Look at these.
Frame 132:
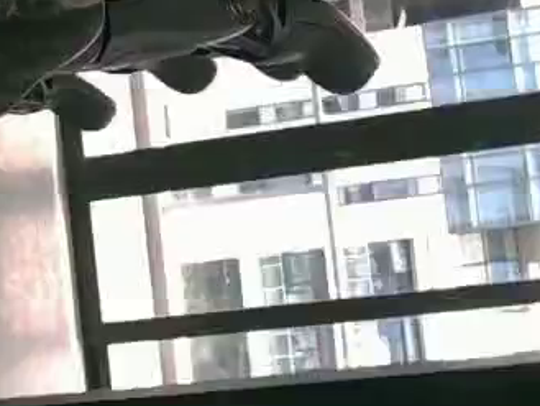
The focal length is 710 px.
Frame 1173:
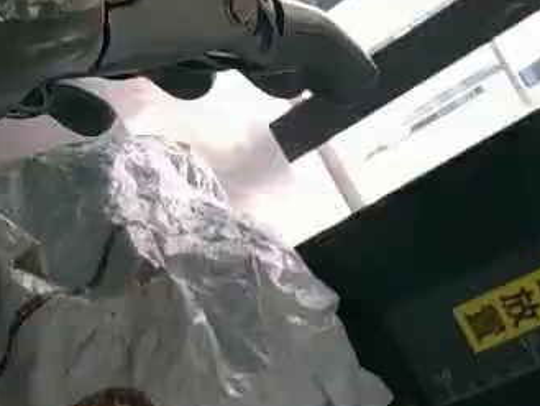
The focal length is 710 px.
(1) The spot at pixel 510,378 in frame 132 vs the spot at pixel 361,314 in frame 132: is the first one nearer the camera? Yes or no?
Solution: Yes
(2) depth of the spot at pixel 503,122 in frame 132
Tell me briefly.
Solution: Roughly 72.5 inches from the viewpoint.
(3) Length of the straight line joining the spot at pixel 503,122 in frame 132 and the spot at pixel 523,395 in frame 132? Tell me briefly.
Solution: About 62.7 inches.
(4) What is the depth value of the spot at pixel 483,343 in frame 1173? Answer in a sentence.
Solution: It's about 12.2 inches away.
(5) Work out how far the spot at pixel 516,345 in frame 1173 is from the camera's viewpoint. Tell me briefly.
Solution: About 12.0 inches.
